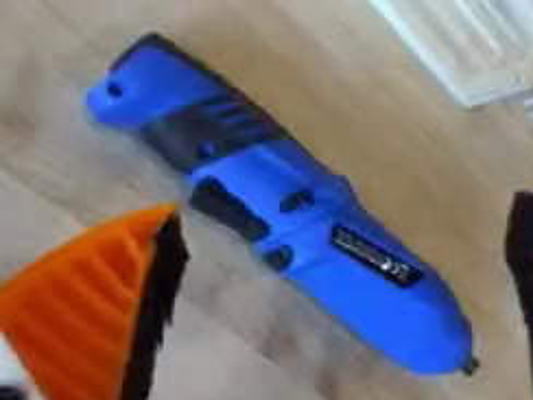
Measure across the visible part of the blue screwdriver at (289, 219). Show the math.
True span ≈ 5.0 cm
Endpoints: (258, 257), (331, 170)
Apparent span = √((331 - 258)² + (257 - 170)²) = 114 px
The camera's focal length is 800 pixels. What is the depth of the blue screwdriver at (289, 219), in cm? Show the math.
Depth = focal length · true span / apparent span = 800 · 5.0 / 114 = 35.1 cm
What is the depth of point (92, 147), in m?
0.35
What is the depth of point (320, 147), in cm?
40.8
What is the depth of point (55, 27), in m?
0.34
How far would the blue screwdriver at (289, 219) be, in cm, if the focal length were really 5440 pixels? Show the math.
Depth = focal length · true span / apparent span = 5440 · 5.0 / 114 = 238.6 cm
